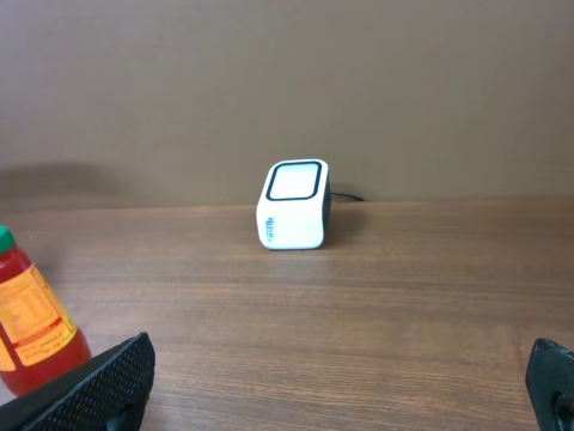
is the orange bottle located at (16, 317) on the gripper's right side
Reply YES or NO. NO
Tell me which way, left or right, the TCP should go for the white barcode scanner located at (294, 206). left
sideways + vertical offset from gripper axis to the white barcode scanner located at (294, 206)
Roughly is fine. left: 63 mm; down: 130 mm
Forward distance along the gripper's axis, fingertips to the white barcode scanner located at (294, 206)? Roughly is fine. 393 mm
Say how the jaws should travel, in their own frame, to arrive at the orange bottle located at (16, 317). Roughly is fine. left: 248 mm; down: 122 mm; forward: 159 mm
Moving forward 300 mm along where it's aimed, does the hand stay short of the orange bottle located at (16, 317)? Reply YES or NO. NO
